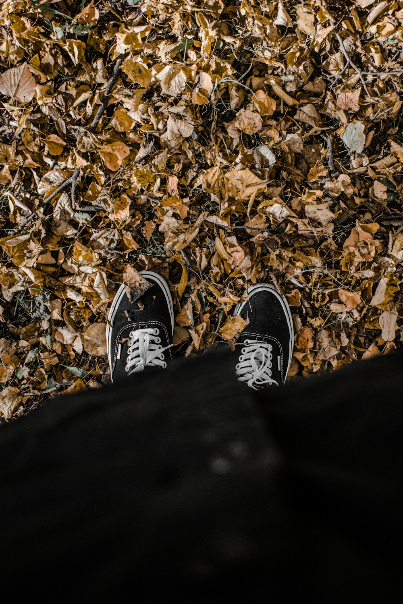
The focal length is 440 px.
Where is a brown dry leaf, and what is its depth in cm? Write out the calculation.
Pixel: (243, 184)
Opposite edges: (225, 180), (265, 188)
Apparent size = √((265 − 225)² + (188 − 180)²) = 41 px
True size ≈ 6.1 cm
Distance from the camera = focal length × true size / apparent size = 440 × 6.1 / 41 = 65.5 cm
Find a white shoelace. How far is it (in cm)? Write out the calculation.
Pixel: (255, 364)
Opposite edges: (255, 340), (256, 389)
Apparent size = √((256 − 255)² + (389 − 340)²) = 49 px
True size ≈ 7.8 cm
Distance from the camera = focal length × true size / apparent size = 440 × 7.8 / 49 = 70.0 cm
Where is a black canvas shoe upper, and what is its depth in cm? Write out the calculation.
Pixel: (140, 328)
Opposite edges: (124, 377), (158, 275)
Apparent size = √((158 − 124)² + (377 − 275)²) = 108 px
True size ≈ 16.8 cm
Distance from the camera = focal length × true size / apparent size = 440 × 16.8 / 108 = 68.4 cm
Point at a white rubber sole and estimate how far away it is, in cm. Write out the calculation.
Pixel: (120, 296)
Opposite edges: (106, 333), (164, 279)
Apparent size = √((164 − 106)² + (333 − 279)²) = 79 px
True size ≈ 12.5 cm
Distance from the camera = focal length × true size / apparent size = 440 × 12.5 / 79 = 69.6 cm
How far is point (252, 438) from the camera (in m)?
0.448
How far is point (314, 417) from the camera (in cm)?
47.6
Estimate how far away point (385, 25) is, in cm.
66.4
